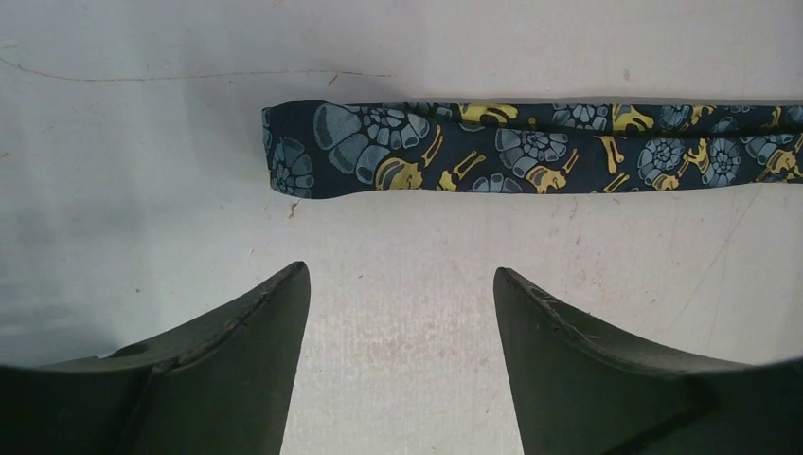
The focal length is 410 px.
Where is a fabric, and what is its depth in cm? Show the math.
Pixel: (539, 149)
Endpoints: (532, 104), (532, 192)
Apparent size = 192 - 104 = 88 px
Real size ≈ 4.8 cm
Distance from the camera = focal length × real size / apparent size = 410 × 4.8 / 88 = 22.4 cm
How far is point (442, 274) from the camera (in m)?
0.226
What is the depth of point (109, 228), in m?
0.165
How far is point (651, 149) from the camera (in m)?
0.244
